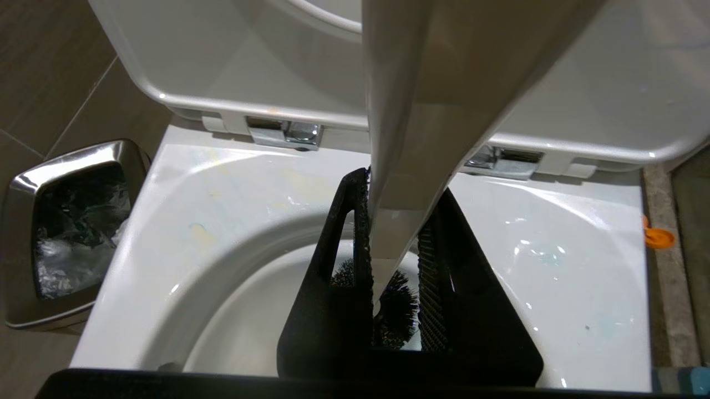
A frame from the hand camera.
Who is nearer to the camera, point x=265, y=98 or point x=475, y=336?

point x=475, y=336

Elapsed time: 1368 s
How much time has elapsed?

1368 seconds have elapsed.

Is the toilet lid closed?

No, it's open.

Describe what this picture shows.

A black gripper holds a white-handled brush with dark bristles over an open white toilet, with a metallic-rimmed bin on the floor to the left.

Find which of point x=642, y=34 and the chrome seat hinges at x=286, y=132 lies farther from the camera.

chrome seat hinges at x=286, y=132

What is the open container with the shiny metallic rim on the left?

A trash bin

